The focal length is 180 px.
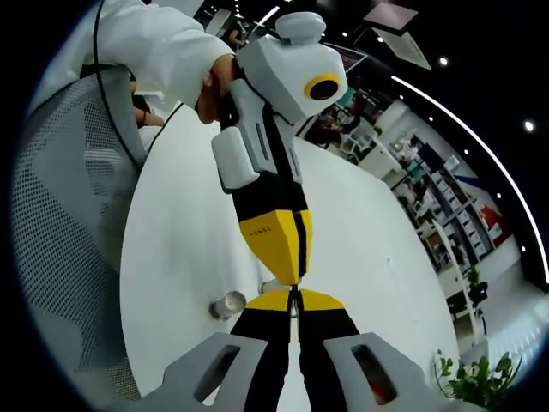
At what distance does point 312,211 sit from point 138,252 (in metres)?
0.326

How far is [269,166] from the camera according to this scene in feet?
0.336

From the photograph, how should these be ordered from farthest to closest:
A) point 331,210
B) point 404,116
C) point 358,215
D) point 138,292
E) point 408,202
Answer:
point 404,116
point 408,202
point 358,215
point 331,210
point 138,292

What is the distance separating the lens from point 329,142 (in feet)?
7.325

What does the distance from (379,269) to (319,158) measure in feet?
1.324

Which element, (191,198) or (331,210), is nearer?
(191,198)

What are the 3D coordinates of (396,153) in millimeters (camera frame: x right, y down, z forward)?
(2728, -1411, 3725)

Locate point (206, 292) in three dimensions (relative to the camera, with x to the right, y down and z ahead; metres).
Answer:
(-0.089, 0.092, 0.177)

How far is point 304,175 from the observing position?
18.26 inches

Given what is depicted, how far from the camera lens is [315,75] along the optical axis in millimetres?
96

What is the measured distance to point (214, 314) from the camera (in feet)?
0.543

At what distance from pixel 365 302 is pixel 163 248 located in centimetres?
35.3

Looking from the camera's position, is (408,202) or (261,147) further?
(408,202)

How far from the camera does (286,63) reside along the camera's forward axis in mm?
85

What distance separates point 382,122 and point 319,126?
3971 millimetres

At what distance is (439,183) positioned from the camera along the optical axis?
3566 mm

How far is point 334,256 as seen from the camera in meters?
0.336
